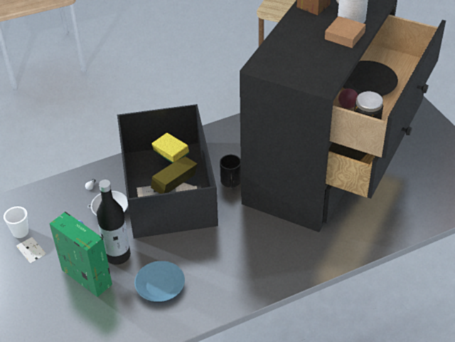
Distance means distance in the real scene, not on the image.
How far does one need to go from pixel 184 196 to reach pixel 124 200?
0.265 meters

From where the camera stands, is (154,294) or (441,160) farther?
(441,160)

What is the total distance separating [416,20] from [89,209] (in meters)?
2.813

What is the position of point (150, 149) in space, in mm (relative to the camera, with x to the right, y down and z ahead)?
(-258, -73, 2679)

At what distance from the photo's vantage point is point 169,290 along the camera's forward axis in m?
2.267

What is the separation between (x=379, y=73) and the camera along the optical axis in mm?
2373

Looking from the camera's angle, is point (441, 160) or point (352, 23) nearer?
point (352, 23)

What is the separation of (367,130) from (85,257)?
82.3 centimetres

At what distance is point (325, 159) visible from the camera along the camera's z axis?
86.47 inches

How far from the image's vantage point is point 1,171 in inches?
150.89

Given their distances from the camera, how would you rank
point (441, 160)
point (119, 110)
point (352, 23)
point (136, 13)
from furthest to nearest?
point (136, 13) → point (119, 110) → point (441, 160) → point (352, 23)

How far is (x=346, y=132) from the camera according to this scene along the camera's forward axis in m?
2.135

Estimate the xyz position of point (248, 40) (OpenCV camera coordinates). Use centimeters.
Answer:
(11.9, -73.5, 453.4)

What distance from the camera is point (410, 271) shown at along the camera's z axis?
11.004 ft

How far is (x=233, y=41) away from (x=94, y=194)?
2195 millimetres

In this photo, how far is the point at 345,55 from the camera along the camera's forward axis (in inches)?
85.82

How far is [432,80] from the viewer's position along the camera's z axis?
167.31 inches
